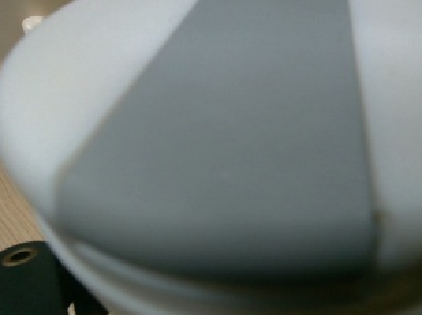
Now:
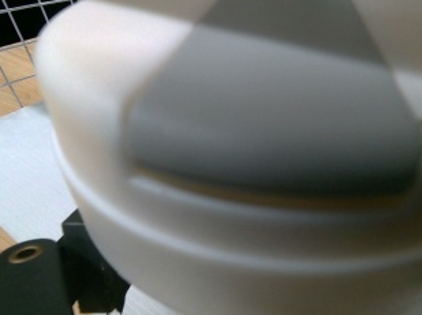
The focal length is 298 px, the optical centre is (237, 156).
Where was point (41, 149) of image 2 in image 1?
out of view
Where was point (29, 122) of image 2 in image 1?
out of view
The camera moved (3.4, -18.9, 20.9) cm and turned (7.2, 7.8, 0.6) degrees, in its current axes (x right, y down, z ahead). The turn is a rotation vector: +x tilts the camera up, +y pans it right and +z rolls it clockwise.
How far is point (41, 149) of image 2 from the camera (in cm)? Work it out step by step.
Same point in image 1: out of view, so can't triangulate
Estimated depth: about 21.1 cm
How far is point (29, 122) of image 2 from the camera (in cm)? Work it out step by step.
Same point in image 1: out of view, so can't triangulate
Estimated depth: about 24.0 cm
